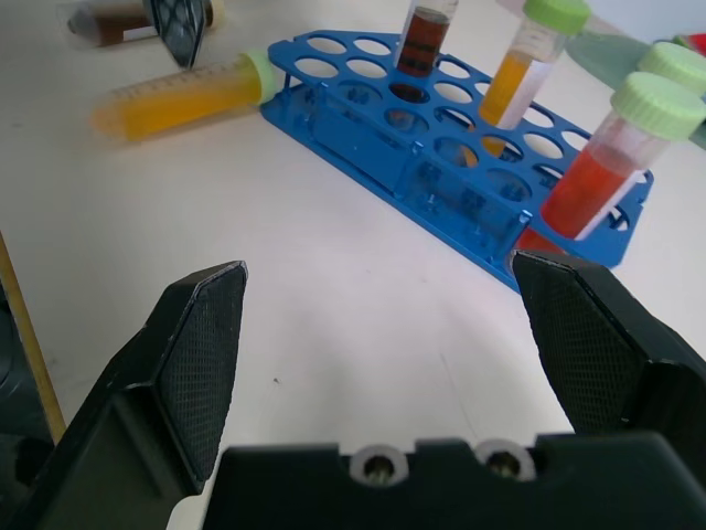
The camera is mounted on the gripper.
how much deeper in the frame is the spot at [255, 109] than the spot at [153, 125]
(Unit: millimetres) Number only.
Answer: 48
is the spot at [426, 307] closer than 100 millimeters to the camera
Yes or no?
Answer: No.
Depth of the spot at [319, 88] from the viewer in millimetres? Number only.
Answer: 264
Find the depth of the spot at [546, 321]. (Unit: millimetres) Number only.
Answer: 88
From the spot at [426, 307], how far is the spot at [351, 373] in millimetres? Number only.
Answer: 58
